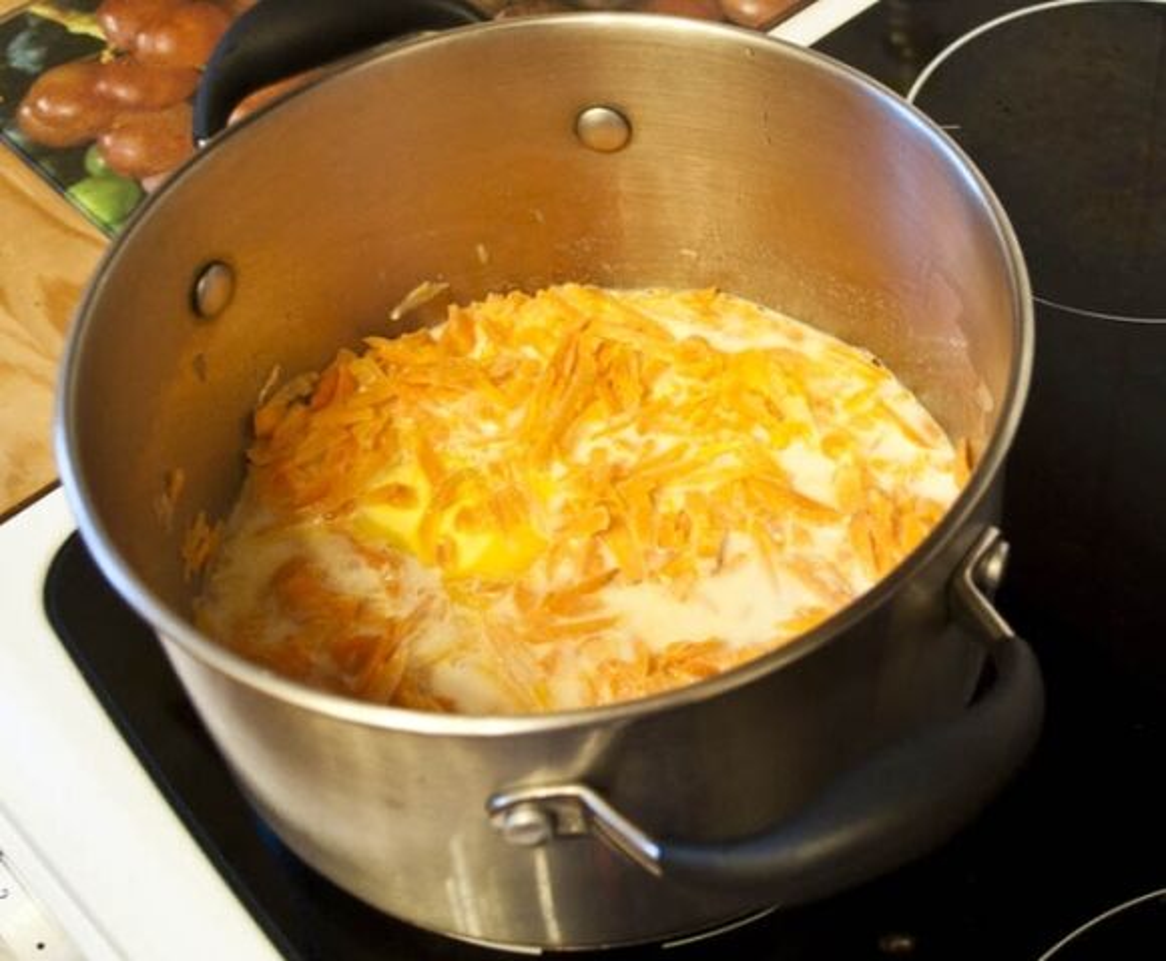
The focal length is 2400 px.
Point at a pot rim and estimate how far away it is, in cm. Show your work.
Pixel: (558, 719)
Endpoints: (85, 542), (1024, 285)
Span in pixels = sqrt((1024 - 85)^2 + (542 - 285)^2) = 974 px
Physical span ≈ 21.2 cm
Distance = focal length * physical span / span in pixels = 2400 * 21.2 / 974 = 52.2 cm
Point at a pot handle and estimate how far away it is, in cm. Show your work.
Pixel: (853, 801)
Endpoints: (512, 841), (1042, 709)
Span in pixels = sqrt((1042 - 512)^2 + (841 - 709)^2) = 546 px
Physical span ≈ 11.7 cm
Distance = focal length * physical span / span in pixels = 2400 * 11.7 / 546 = 51.4 cm
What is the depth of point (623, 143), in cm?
72.2
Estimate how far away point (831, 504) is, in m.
0.688
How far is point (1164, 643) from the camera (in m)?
0.642
